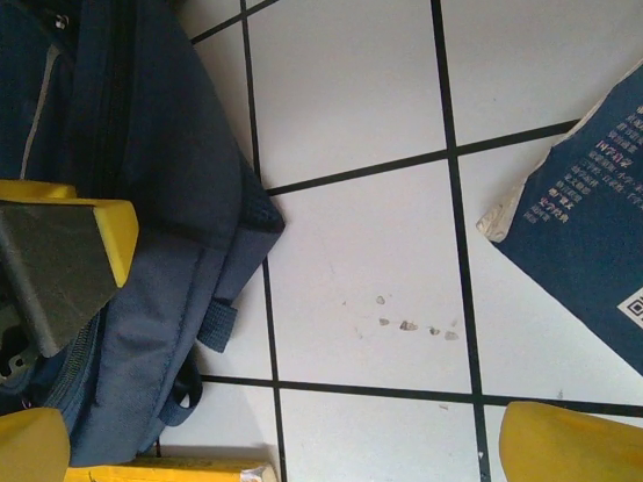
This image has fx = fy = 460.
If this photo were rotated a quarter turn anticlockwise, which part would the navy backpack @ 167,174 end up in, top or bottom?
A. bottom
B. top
A
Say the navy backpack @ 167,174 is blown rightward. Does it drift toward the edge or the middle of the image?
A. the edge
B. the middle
B
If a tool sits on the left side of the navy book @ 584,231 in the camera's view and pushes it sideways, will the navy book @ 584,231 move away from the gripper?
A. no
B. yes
B
